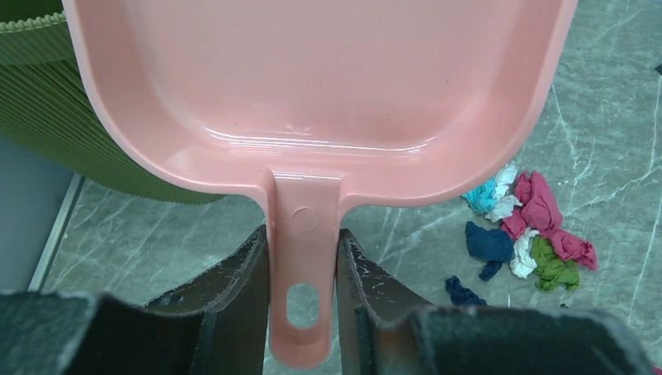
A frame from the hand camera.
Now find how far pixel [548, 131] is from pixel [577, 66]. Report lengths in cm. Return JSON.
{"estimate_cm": 12.7}
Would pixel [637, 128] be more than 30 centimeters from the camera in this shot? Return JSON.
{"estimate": true}
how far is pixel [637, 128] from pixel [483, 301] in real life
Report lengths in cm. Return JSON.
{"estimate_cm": 34.0}
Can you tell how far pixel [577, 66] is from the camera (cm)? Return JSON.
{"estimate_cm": 52.5}
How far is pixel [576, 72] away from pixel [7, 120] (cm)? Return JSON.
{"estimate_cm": 64.4}
